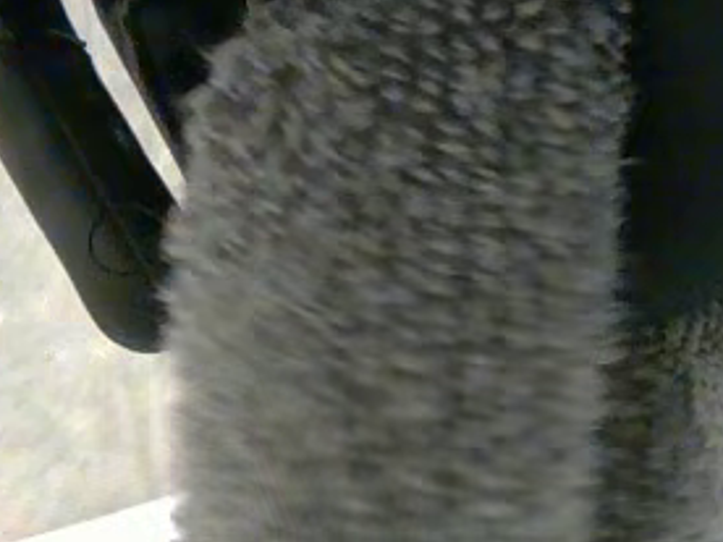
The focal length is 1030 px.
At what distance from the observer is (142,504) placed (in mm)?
690

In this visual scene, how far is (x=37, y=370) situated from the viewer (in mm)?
655

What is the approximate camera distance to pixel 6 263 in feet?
2.11

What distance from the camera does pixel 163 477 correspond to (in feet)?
2.29

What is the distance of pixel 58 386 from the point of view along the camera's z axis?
26.02 inches

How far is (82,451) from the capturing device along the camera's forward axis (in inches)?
26.34

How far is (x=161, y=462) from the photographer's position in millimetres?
696
